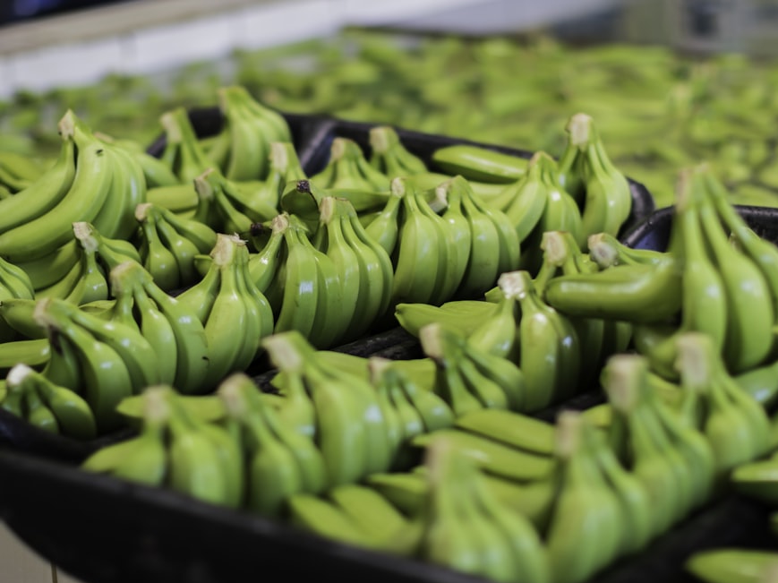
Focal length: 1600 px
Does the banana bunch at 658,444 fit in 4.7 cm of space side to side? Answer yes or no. no
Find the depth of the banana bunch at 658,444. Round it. 149 cm
